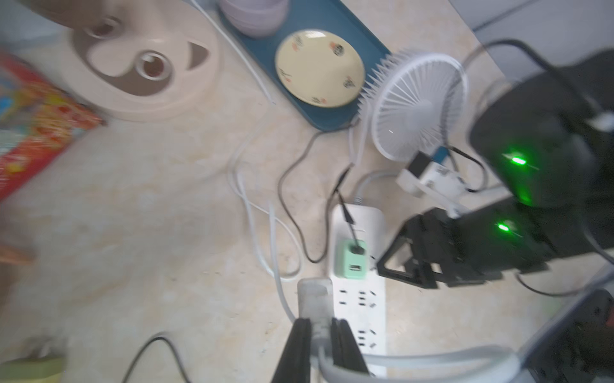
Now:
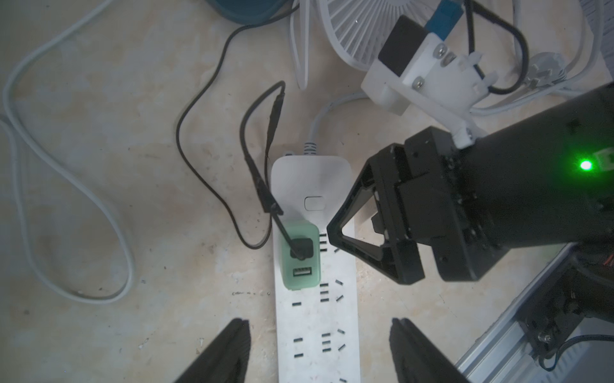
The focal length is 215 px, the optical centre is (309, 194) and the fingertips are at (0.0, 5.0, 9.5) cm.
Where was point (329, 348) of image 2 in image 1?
[364, 343]
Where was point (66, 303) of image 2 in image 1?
[196, 278]
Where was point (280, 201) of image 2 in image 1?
[338, 230]
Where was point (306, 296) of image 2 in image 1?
[349, 297]
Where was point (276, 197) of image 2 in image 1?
[336, 226]
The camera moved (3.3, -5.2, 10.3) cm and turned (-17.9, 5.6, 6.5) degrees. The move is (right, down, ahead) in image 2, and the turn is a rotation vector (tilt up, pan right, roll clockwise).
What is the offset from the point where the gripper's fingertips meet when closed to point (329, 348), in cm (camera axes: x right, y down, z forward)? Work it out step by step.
Same point in image 1: (364, 343)
Lens distortion: small
With the camera's turn undone = (364, 343) rotated by (17.9, -5.6, -6.5) degrees = (346, 253)
Parallax in y = 253 − 348 = -95 px
Pixels from centre = 253 − 194 = 59 px
Depth = (focal length × move down − pixels from centre × move ahead) ÷ parallax = (215 × (-5.2) − 59 × 10.3) ÷ (-95) = (-1118 − 607.7) ÷ (-95) = -1725.7 ÷ (-95) = 18.2 cm
Right of the camera ≈ 1.7 cm
Down from the camera ≈ 12.3 cm
From the fingertips = (right, down, depth) − fingertips = (1.7, 12.3, 18.2) − (0.0, 5.0, 9.5) = (1.7, 7.3, 8.7) cm
Would closing now pinch that exact spot? no
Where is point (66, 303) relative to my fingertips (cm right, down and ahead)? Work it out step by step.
Same point in image 1: (196, 278)
Lens distortion: small
With the camera's turn undone = (196, 278) rotated by (17.9, -5.6, -6.5) degrees = (184, 222)
Parallax in x = 184 − 66 = 118 px
Pixels from centre = 184 − 309 = -125 px
Depth = (focal length × move right − pixels from centre × move ahead) ÷ parallax = (215 × 3.3 − (-125) × 10.3) ÷ 118 = (709.5 − (-1287.5)) ÷ 118 = 1997 ÷ 118 = 16.9 cm
Right of the camera ≈ -19.2 cm
Down from the camera ≈ 8.1 cm
From the fingertips = (right, down, depth) − fingertips = (-19.2, 8.1, 16.9) − (0.0, 5.0, 9.5) = (-19.2, 3.1, 7.4) cm
Would closing now pinch that exact spot? no
